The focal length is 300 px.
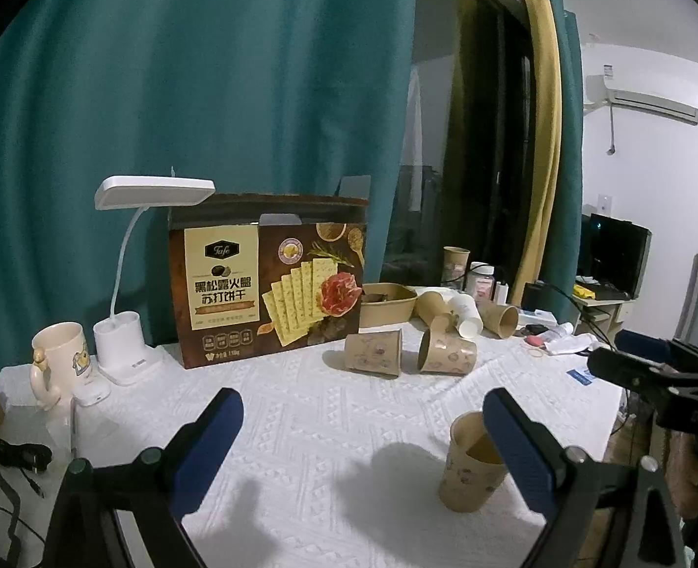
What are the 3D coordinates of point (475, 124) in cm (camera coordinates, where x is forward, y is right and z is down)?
(117.1, 57.2, -75.2)

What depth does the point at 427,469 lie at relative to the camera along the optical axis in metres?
0.27

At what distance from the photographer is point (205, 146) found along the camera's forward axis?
1.427 ft

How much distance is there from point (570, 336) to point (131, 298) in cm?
92.5

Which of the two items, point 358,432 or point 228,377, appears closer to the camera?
point 358,432

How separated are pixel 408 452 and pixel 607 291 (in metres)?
1.63

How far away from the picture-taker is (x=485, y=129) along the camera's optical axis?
3.735 feet

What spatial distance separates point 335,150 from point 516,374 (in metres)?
0.55

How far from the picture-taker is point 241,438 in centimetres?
29.7

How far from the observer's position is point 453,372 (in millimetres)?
454

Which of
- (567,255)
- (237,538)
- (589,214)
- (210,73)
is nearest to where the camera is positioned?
(237,538)

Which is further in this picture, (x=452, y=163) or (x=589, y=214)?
(x=589, y=214)

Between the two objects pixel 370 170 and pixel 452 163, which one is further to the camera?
pixel 452 163

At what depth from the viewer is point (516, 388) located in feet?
1.36

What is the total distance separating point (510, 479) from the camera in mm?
245

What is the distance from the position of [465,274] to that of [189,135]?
732mm

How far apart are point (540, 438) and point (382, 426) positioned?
0.995ft

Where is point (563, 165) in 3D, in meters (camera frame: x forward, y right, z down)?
(0.937, 0.867, -0.506)

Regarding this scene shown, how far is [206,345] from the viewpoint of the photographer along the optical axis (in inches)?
16.60

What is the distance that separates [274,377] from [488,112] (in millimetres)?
1369

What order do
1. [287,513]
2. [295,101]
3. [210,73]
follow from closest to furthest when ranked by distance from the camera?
[287,513]
[210,73]
[295,101]

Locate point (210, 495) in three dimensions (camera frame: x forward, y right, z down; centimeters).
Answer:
(21.3, -13.5, 19.6)

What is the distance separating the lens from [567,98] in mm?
852
